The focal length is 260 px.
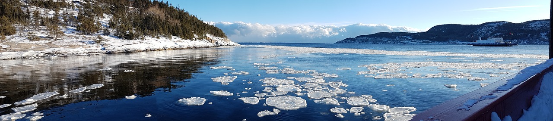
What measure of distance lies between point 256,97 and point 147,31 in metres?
76.3

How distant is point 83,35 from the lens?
185ft

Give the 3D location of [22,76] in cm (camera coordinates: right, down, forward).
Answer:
(-1346, 82, 1386)

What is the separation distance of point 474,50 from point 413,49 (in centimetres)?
1238

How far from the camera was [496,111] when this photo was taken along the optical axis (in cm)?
335

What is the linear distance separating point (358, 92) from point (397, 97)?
1.30m

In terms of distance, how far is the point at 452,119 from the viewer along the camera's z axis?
269 centimetres

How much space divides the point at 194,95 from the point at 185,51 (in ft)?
160

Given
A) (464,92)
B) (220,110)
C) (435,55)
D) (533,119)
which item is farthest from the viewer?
(435,55)

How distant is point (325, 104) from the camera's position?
7.33m

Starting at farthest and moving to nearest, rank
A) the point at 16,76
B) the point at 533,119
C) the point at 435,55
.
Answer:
the point at 435,55
the point at 16,76
the point at 533,119

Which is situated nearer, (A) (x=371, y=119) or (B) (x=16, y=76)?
(A) (x=371, y=119)

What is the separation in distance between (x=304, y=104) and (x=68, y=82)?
1071cm

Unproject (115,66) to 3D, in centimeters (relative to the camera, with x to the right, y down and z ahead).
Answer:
(-1207, 42, 1958)

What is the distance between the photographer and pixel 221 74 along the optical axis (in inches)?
579

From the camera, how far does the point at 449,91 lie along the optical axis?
9086 mm

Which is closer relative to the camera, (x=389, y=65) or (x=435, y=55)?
(x=389, y=65)

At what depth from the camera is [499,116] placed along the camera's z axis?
11.3ft

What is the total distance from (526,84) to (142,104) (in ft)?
28.5

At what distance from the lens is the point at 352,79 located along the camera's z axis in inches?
482

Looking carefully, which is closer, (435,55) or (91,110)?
(91,110)

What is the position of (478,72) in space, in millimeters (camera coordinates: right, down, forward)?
(11288, 676, 14633)

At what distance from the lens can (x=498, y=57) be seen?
29141mm
